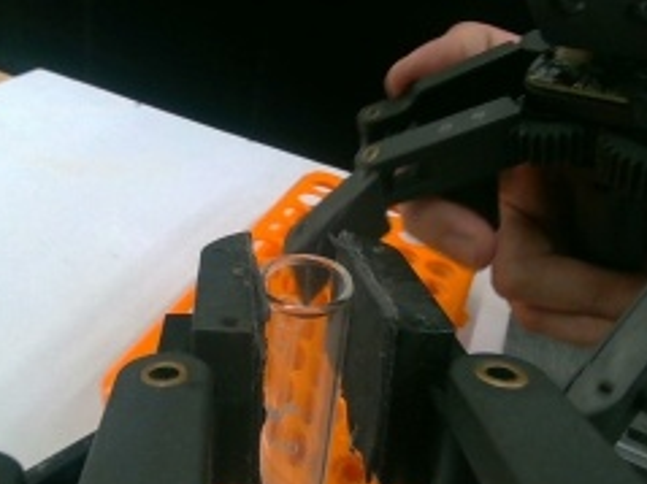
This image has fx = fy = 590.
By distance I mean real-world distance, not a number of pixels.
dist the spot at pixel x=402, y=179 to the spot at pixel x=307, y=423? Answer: approximately 110 millimetres
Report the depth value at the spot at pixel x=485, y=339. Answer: approximately 369 millimetres
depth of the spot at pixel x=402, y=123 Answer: approximately 204 millimetres
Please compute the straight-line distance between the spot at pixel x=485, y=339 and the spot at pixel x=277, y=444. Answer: approximately 295 millimetres
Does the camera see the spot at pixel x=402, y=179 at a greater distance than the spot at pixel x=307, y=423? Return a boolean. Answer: true
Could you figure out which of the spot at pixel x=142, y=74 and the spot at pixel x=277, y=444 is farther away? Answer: the spot at pixel x=142, y=74
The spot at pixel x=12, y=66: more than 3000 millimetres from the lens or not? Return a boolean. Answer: false
